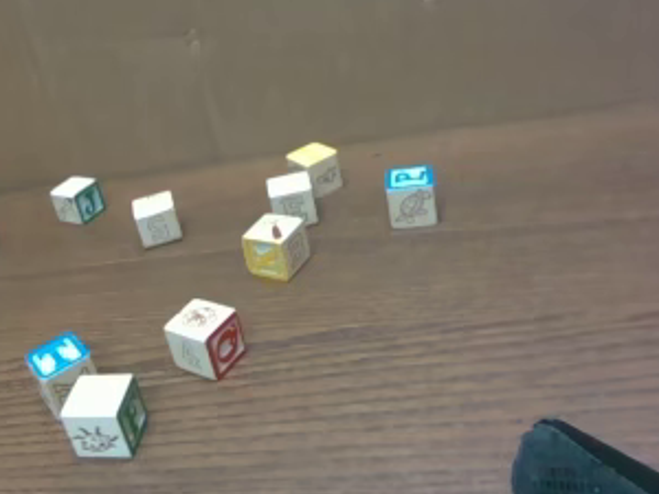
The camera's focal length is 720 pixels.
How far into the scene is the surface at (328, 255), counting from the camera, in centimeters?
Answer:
48.4 cm
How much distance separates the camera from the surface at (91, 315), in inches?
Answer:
18.1 in
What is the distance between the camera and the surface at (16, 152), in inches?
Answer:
26.2 in
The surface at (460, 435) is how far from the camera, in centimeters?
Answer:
33.9 cm
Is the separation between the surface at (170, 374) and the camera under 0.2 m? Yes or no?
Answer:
no
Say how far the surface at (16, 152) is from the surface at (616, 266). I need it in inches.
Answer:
20.8 in
